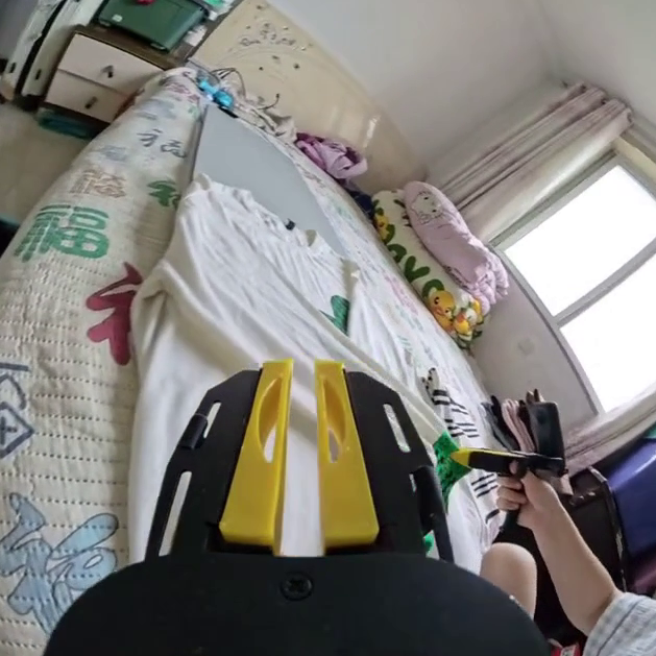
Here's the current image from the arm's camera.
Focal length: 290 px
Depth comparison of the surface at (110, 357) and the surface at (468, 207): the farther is the surface at (468, 207).
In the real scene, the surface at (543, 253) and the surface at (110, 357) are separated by 2.61 m, point to point.
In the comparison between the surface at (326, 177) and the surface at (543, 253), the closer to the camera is the surface at (326, 177).
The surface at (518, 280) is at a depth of 1.84 m.
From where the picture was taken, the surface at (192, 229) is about 0.33 m away.
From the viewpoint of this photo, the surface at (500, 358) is 1.76 m away.
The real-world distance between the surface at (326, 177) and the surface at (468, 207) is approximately 1.16 m.
